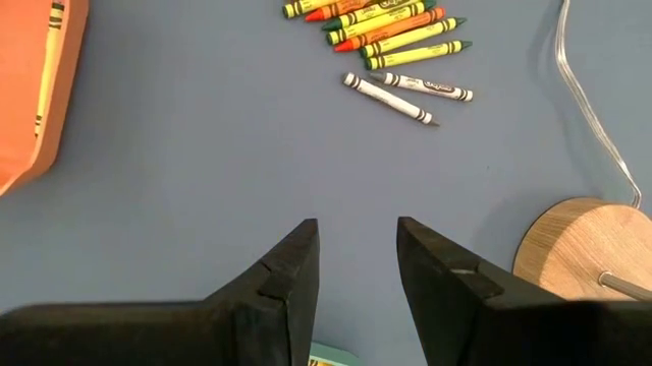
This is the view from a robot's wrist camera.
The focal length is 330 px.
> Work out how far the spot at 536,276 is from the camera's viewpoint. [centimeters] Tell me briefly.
I'd estimate 29.4 cm.
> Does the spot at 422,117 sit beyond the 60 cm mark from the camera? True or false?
False
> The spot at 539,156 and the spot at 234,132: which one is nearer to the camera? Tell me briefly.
The spot at 234,132, it seems.
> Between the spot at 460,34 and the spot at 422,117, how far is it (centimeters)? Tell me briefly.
It's about 7.6 cm.
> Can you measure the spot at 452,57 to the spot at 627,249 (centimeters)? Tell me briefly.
Just about 24.2 cm.
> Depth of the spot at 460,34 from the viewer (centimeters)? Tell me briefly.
I'd estimate 26.9 cm.
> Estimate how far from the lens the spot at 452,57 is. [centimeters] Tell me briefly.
Around 27.0 cm.
